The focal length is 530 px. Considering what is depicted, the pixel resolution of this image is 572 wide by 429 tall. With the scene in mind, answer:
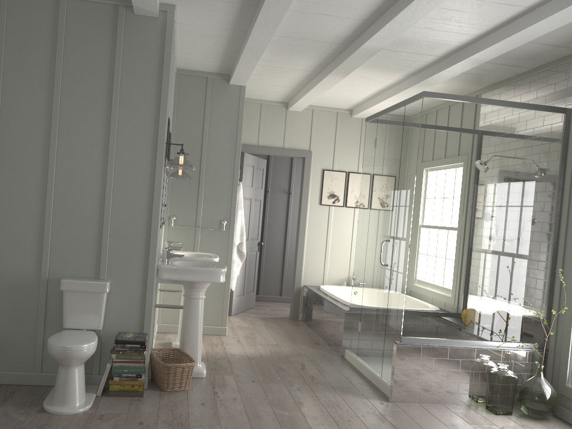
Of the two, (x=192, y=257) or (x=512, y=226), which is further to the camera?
(x=192, y=257)

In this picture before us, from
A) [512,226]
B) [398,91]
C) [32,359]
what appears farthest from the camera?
[398,91]

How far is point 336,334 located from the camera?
17.8 ft

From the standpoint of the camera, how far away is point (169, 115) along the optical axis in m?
4.43

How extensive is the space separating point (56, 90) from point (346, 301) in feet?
11.5

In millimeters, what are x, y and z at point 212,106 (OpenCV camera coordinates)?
(-778, -1139, 5603)

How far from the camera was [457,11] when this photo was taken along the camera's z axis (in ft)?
11.9

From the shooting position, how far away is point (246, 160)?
22.3ft

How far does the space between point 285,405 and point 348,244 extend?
11.5ft

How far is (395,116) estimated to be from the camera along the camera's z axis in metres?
4.57

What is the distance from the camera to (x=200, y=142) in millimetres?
5580

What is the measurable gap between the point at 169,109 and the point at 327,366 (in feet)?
8.76

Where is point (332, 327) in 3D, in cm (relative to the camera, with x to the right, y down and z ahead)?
(49, 119, 559)

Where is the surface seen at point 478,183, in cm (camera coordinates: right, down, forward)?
(147, -24, 419)

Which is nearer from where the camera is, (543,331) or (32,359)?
(32,359)

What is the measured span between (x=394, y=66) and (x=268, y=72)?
1.26 meters

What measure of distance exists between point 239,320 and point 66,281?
10.7ft

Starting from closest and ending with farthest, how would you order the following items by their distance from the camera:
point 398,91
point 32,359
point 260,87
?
point 32,359, point 398,91, point 260,87

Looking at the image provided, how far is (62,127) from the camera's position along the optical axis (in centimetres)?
364

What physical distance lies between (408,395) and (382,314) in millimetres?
690

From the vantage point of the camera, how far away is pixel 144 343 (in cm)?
360

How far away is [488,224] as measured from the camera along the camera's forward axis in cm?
421
